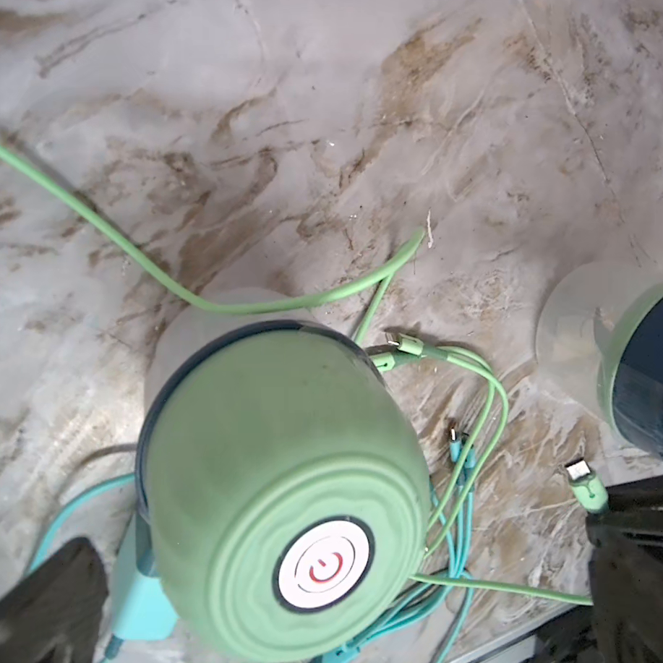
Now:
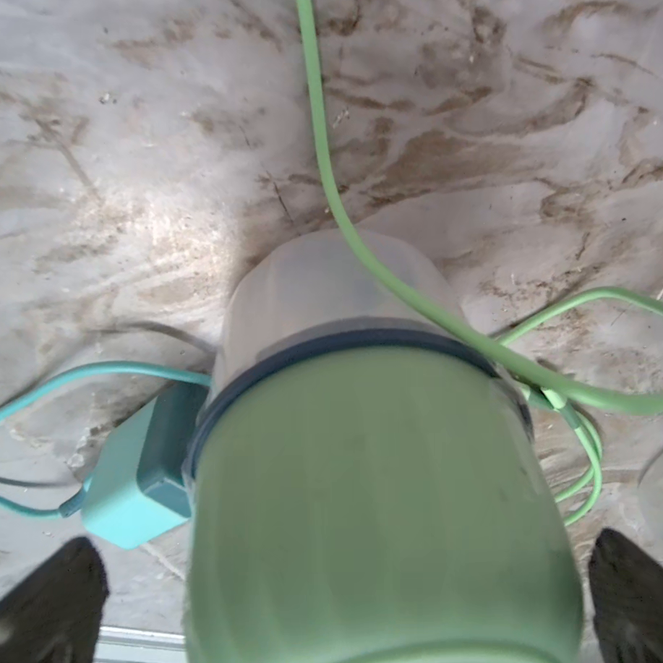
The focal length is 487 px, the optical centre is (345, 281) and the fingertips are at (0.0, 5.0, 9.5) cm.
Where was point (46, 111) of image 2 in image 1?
out of view
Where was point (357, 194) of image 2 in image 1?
[174, 297]
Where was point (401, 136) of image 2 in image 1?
[172, 252]
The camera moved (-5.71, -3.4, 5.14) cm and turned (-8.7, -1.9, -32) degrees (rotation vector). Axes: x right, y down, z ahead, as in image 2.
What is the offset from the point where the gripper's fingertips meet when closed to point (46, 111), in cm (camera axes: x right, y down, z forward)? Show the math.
Same point in image 1: out of view, so can't triangulate
Estimated depth ≈ 13.2 cm
Right of the camera ≈ -8.1 cm
Down from the camera ≈ -4.3 cm
From the fingertips = (right, down, depth) - fingertips = (-8.1, -4.3, 13.2) - (0.0, 5.0, 9.5) = (-8.1, -9.3, 3.7) cm
Between the fingers? no
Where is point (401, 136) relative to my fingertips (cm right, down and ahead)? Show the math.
Same point in image 1: (172, 252)
Lens distortion: small
Without the rotation = (172, 252) rotated by (8.7, 1.9, 32) degrees = (247, 95)
Disparity in x = 247 - 401 = -154 px
Pixels from centre = 247 - 345 = -98 px
Depth = (focal length * move right - pixels from centre * move ahead) / disparity = (487 * (-5.71) - (-98) * 5.14) / (-154) = (-2780.77 - (-503.72)) / (-154) = -2277.05 / (-154) = 14.8 cm
Right of the camera ≈ 1.7 cm
Down from the camera ≈ -4.1 cm
From the fingertips = (right, down, depth) - fingertips = (1.7, -4.1, 14.8) - (0.0, 5.0, 9.5) = (1.7, -9.1, 5.3) cm
Between the fingers? no
